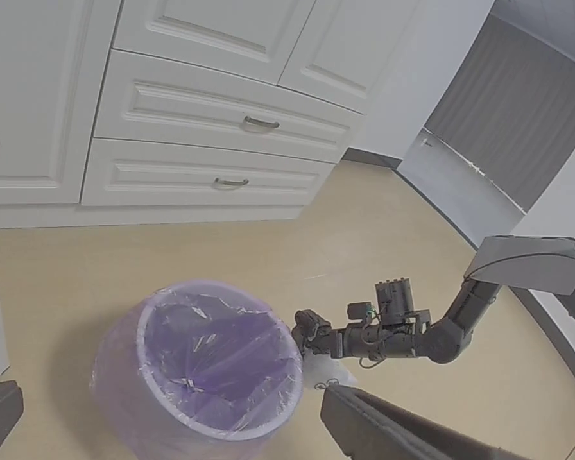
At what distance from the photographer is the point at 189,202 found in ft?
2.847

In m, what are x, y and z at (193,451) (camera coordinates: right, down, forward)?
(-0.086, 0.242, 0.312)

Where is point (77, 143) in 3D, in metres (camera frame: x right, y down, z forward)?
(-0.400, -0.176, 0.549)

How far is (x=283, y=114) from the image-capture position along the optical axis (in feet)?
2.763

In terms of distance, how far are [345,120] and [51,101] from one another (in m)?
0.807

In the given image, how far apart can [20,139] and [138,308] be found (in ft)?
1.338

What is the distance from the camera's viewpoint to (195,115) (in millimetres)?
682

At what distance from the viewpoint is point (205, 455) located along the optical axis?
0.317 meters

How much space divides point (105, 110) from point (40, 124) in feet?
0.423

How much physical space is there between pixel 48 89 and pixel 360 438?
2.068 ft

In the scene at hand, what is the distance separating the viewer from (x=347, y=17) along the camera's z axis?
29.19 inches

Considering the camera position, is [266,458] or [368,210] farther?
[368,210]

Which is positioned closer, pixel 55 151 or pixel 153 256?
pixel 55 151

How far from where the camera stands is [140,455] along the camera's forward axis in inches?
12.59

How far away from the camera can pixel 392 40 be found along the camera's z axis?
35.00 inches

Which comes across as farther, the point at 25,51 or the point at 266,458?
the point at 266,458

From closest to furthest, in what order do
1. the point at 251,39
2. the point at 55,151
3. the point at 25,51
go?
the point at 25,51
the point at 55,151
the point at 251,39

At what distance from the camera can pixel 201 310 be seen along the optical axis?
0.455 m

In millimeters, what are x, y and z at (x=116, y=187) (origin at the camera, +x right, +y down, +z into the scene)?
(-382, -100, 684)

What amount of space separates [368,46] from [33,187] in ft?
2.946

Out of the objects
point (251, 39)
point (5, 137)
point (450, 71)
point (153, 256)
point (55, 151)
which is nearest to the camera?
point (5, 137)

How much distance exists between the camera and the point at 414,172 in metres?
2.993

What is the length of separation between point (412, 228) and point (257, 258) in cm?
121.7
